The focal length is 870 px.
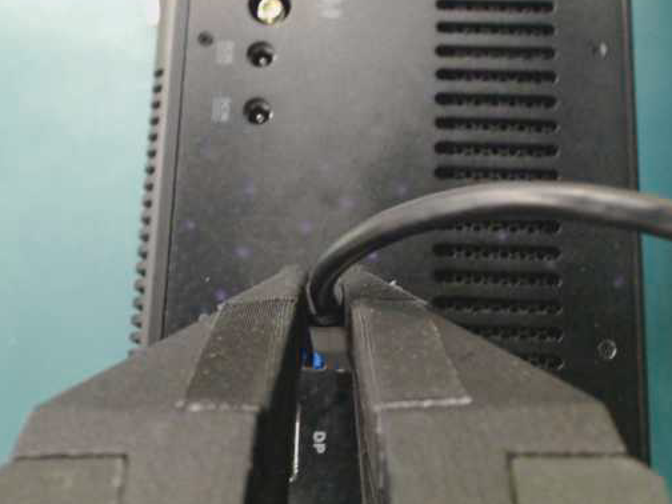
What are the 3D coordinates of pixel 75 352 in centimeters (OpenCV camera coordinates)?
(-11.6, 4.5, 38.3)

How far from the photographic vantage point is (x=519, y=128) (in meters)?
0.21

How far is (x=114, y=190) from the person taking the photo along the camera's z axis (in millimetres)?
397

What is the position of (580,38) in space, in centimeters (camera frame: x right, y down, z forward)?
(6.0, -5.2, 21.3)

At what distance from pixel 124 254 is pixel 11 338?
62 mm

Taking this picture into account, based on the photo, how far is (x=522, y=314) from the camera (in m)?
0.20

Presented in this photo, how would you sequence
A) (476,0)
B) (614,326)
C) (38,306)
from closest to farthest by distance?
(614,326), (476,0), (38,306)

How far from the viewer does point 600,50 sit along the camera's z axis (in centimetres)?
21.3

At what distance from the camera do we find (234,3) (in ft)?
0.71

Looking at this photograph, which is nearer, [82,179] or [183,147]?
[183,147]

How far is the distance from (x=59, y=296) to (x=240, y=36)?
0.700 ft

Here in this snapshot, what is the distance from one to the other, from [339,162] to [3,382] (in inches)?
9.54

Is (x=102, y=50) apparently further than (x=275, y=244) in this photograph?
Yes

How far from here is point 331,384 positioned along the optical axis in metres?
0.19

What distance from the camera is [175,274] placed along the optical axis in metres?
0.20

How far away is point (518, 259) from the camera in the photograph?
0.660ft

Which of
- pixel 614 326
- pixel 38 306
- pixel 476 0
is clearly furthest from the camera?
pixel 38 306

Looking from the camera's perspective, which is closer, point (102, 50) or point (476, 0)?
point (476, 0)

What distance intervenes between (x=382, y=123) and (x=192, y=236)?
52 mm

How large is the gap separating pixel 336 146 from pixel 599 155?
6.2 centimetres

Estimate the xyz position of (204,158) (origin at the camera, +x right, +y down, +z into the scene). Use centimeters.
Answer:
(-3.1, -2.2, 20.7)

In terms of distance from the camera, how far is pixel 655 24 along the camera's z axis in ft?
1.34

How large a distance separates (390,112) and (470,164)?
0.02 meters
